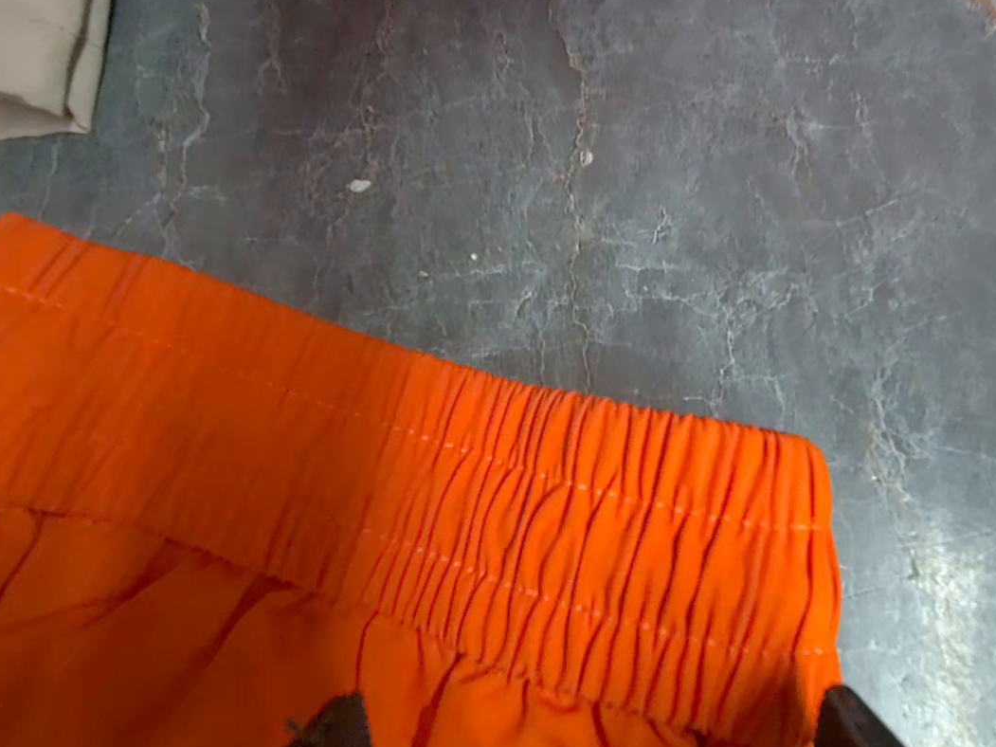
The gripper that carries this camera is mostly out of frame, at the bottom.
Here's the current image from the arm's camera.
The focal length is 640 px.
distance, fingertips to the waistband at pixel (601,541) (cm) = 4.2
